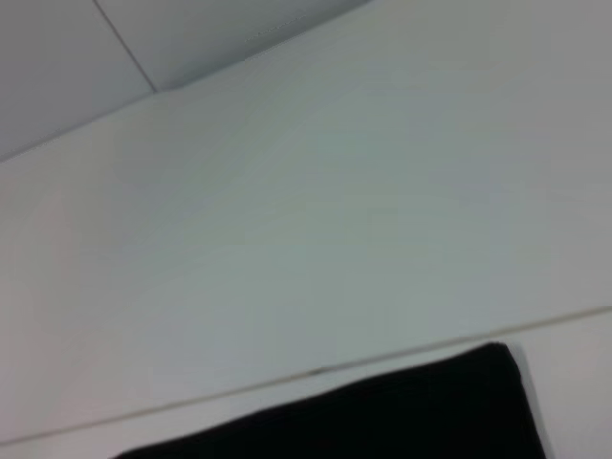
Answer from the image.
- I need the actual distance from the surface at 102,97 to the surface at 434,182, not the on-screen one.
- I'd say 66.4 centimetres.
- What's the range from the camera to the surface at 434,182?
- 44.3 centimetres, roughly.
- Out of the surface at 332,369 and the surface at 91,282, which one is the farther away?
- The surface at 91,282 is more distant.
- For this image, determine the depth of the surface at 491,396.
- Somewhere near 29.4 centimetres.
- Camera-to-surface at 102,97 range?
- Somewhere near 92.3 centimetres.
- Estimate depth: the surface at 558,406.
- Estimated at 27.6 centimetres.
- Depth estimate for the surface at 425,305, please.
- 35.8 centimetres from the camera.
